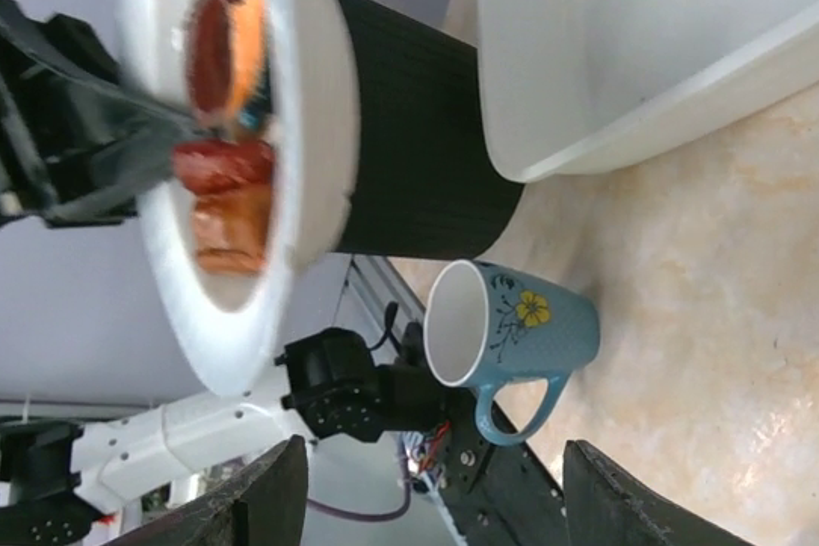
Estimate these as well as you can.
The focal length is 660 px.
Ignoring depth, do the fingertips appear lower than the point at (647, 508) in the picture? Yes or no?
No.
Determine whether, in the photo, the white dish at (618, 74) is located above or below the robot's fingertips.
Above.
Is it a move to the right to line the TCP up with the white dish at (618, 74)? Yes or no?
Yes.
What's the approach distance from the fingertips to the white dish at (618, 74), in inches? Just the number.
14.4
